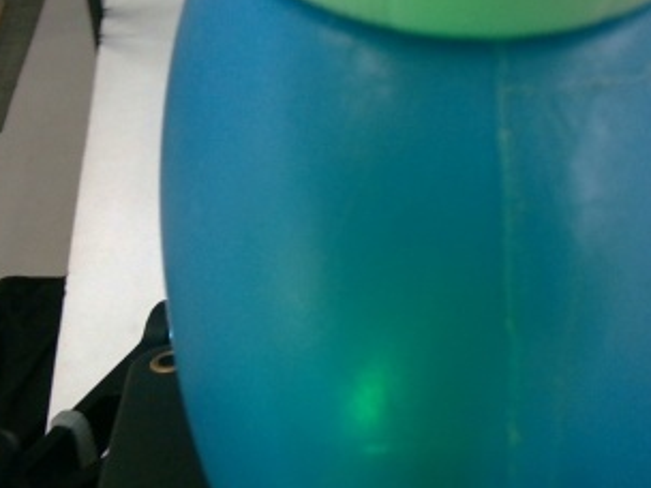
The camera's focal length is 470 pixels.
Please report the distance between the lens and point (20, 165).
[A] 0.595 m
[B] 1.923 m
[C] 1.070 m
-> [C]
How much farther into the scene does point (56, 206) lie than point (33, 364)?
[A] 0.655 m
[B] 1.316 m
-> [A]
Point (56, 11) is it farther from camera than point (33, 178)?
[A] Yes
[B] No
-> [A]
what depth is point (9, 176) at
[A] 0.547 m
[B] 1.058 m
-> [B]
